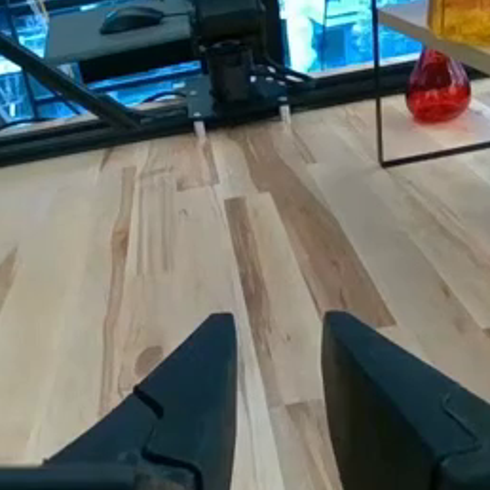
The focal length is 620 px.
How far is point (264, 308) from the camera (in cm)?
41.8
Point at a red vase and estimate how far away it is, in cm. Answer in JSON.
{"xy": [439, 82], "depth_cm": 66.0}
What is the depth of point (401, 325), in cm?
37.7
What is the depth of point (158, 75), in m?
1.128
